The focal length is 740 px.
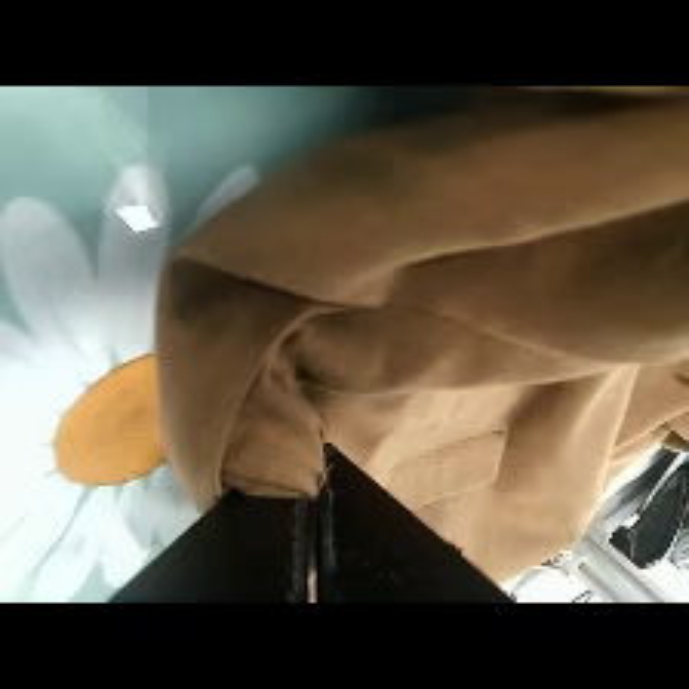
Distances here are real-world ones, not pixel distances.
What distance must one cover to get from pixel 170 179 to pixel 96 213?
1.5cm

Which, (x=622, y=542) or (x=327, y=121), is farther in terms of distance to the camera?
(x=622, y=542)

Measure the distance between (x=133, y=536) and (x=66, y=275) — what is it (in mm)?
86

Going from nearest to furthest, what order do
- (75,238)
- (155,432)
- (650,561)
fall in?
(75,238)
(155,432)
(650,561)

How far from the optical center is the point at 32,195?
11.9 centimetres

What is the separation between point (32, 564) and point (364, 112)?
128 mm

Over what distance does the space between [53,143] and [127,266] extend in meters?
0.029

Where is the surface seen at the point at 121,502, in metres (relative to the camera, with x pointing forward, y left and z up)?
(0.183, 0.049, -0.036)

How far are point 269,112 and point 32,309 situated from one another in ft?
0.187

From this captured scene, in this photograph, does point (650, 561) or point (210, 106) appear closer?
point (210, 106)

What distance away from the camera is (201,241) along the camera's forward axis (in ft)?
0.463

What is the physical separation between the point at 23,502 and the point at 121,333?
0.148ft

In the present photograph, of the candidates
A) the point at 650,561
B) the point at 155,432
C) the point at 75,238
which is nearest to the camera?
the point at 75,238

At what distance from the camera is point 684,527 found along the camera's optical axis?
1.878 ft

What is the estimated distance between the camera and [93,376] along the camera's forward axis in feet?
0.499

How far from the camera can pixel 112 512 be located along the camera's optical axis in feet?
0.598

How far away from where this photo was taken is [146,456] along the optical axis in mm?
177

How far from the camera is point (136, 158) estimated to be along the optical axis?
127mm

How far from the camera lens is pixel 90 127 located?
119 millimetres

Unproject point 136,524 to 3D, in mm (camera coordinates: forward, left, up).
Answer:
(192, 48, -44)

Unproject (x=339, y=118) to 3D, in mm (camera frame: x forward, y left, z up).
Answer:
(152, -4, 49)

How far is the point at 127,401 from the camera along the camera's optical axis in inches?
6.35

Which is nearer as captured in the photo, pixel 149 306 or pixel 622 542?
pixel 149 306
